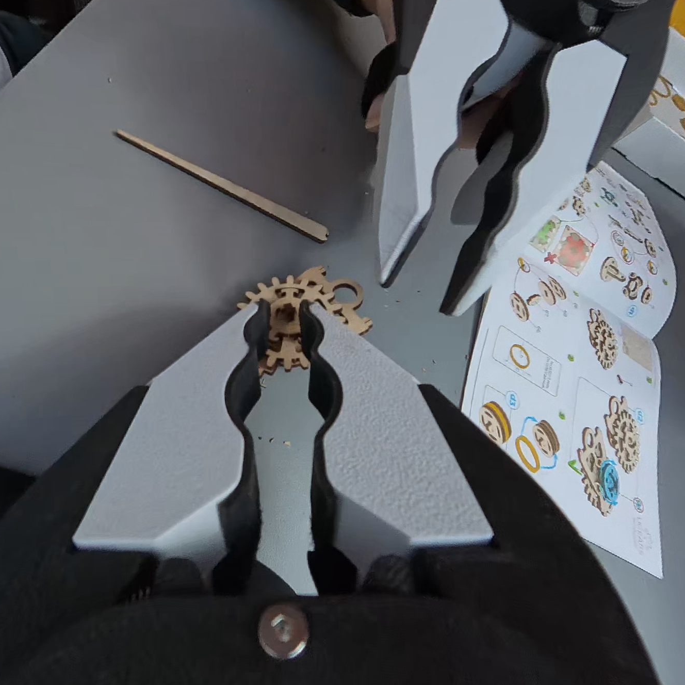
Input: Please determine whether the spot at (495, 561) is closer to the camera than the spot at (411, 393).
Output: yes
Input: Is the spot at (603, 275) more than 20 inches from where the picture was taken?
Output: no
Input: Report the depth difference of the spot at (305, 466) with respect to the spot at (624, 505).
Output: -3.3 inches
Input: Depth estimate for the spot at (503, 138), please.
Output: 6.9 inches
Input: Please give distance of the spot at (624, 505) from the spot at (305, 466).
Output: 7.5 inches
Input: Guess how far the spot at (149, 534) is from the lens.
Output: 2.4 inches
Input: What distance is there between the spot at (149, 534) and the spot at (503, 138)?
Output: 7.2 inches
